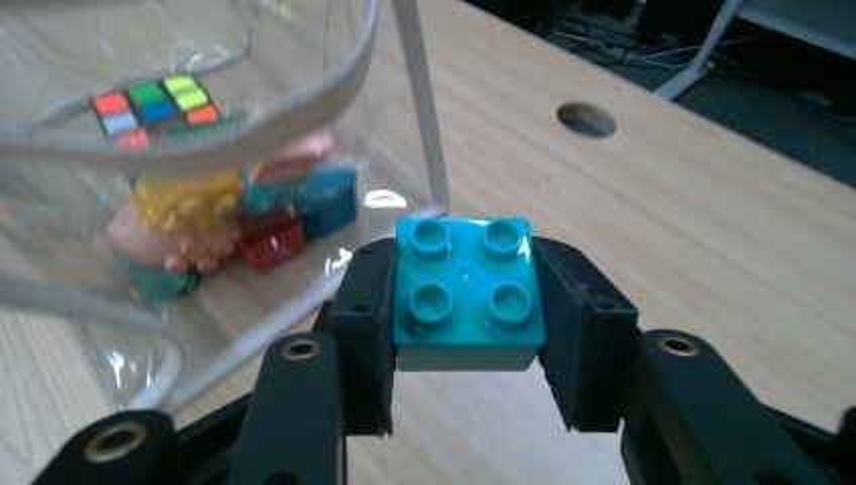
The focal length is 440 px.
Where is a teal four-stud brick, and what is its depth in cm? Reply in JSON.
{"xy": [465, 283], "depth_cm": 9.4}
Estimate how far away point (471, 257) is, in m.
0.097
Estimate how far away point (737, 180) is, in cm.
32.9
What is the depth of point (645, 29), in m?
1.814
